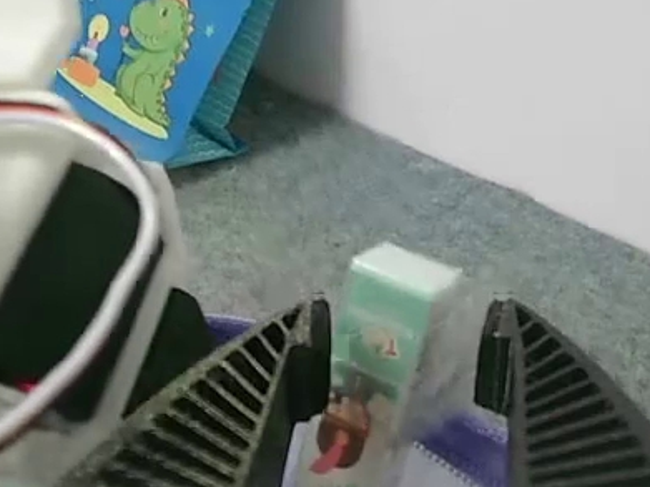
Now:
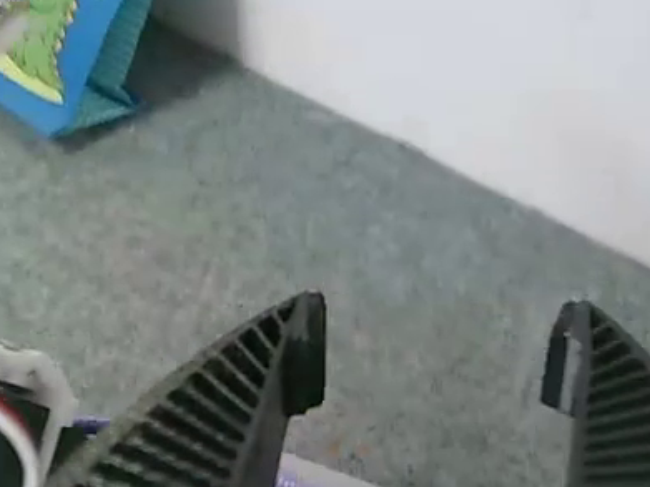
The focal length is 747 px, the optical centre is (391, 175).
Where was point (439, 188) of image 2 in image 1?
[553, 233]
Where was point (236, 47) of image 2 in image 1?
[340, 100]
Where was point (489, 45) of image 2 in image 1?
[612, 71]
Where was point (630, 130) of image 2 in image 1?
out of view
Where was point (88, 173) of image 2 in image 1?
[188, 209]
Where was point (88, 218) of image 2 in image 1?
[186, 250]
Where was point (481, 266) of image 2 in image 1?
[605, 312]
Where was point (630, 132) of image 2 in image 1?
out of view
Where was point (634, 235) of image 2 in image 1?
out of view
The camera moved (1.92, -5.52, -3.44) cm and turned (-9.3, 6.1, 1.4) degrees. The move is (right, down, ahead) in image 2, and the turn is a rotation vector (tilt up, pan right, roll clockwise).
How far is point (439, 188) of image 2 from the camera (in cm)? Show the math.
Same point in image 1: (553, 233)
Lens distortion: small
Without the rotation = (553, 233) rotated by (9.3, -6.1, -1.4) degrees = (471, 108)
Parallax in y = 108 - 188 = -80 px
Pixels from centre = 108 - 175 = -67 px
Depth = (focal length * move down - pixels from centre * move ahead) / parallax = (747 * (-5.52) - (-67) * (-3.44)) / (-80) = (-4123.44 - 230.48) / (-80) = -4353.92 / (-80) = 54.4 cm
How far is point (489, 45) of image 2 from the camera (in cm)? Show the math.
Same point in image 1: (612, 71)
Lens distortion: small
Without the rotation = (612, 71) rotated by (9.3, -6.1, -1.4) degrees = (530, -57)
Parallax in y = -57 - 45 = -102 px
Pixels from centre = -57 - 175 = -232 px
Depth = (focal length * move down - pixels from centre * move ahead) / parallax = (747 * (-5.52) - (-232) * (-3.44)) / (-102) = (-4123.44 - 798.08) / (-102) = -4921.52 / (-102) = 48.3 cm
